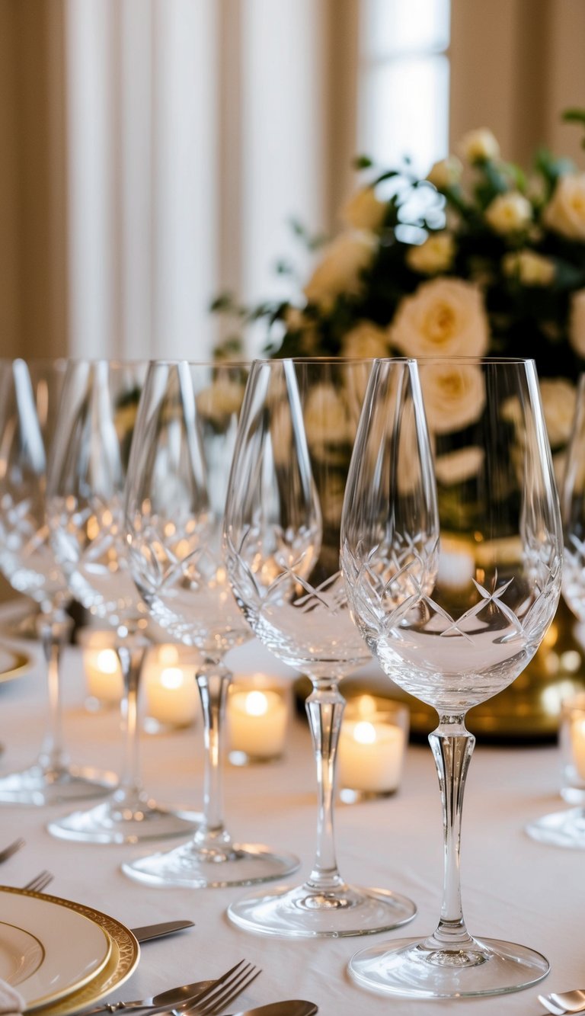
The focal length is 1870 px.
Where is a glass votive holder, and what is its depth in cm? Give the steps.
Position in the image: (371, 748)
Edge pixels: (361, 799), (381, 698)
Apparent size = √((381 - 361)² + (799 - 698)²) = 103 px
True size ≈ 5.4 cm
Depth = focal length · true size / apparent size = 1870 · 5.4 / 103 = 98.0 cm
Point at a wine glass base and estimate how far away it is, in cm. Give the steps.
Position in the image: (447, 969)
Edge pixels: (347, 967), (547, 967)
Apparent size = 547 - 347 = 200 px
True size ≈ 7.7 cm
Depth = focal length · true size / apparent size = 1870 · 7.7 / 200 = 72.0 cm
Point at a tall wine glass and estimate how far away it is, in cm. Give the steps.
Position in the image: (453, 601)
Edge pixels: (448, 993), (458, 357)
Apparent size = √((458 - 448)² + (993 - 357)²) = 636 px
True size ≈ 24.4 cm
Depth = focal length · true size / apparent size = 1870 · 24.4 / 636 = 71.7 cm
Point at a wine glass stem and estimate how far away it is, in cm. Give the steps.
Position in the image: (451, 799)
Edge pixels: (451, 716), (451, 946)
Apparent size = 946 - 716 = 230 px
True size ≈ 9.0 cm
Depth = focal length · true size / apparent size = 1870 · 9.0 / 230 = 73.2 cm
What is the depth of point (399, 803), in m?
0.967
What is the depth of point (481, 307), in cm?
111.8
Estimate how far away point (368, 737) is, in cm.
98.4
